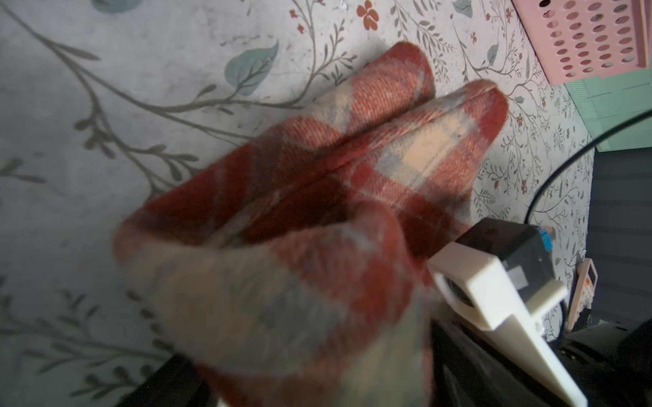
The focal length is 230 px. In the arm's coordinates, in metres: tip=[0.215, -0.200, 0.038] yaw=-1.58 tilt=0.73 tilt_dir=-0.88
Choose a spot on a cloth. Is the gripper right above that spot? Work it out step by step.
Cloth: at (342, 175)
Where the gripper would land: (296, 307)
Gap right in the image ~ 0.008 m
Gap up in the image ~ 0.061 m
Image right, in the arm's axes = (cos(yaw), sin(yaw)) = (cos(-1.58), sin(-1.58)) = (-0.009, -1.000)
Image up, in the arm's axes = (-sin(yaw), cos(yaw)) = (1.000, -0.009)
Move = gap right * image right + gap up * image up = 0.008 * (-0.009, -1.000) + 0.061 * (1.000, -0.009) = (0.061, -0.009) m
Target = tip + move = (0.215, -0.200) + (0.061, -0.009) = (0.276, -0.209) m
Distance to move = sqrt(0.061**2 + (-0.009)**2) = 0.062 m
Lined up (within 0.02 m)? 0.062 >= 0.02, so no
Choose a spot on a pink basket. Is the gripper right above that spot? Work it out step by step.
Pink basket: at (589, 37)
Where the gripper would land: (296, 307)
Gap right in the image ~ 0.329 m
Gap up in the image ~ 0.215 m
Image right, in the arm's axes = (cos(yaw), sin(yaw)) = (cos(-1.58), sin(-1.58)) = (-0.009, -1.000)
Image up, in the arm's axes = (-sin(yaw), cos(yaw)) = (1.000, -0.009)
Move = gap right * image right + gap up * image up = 0.329 * (-0.009, -1.000) + 0.215 * (1.000, -0.009) = (0.212, -0.331) m
Target = tip + move = (0.215, -0.200) + (0.212, -0.331) = (0.427, -0.531) m
Distance to move = sqrt(0.212**2 + (-0.331)**2) = 0.393 m
Lined up (within 0.02 m)? 0.393 >= 0.02, so no
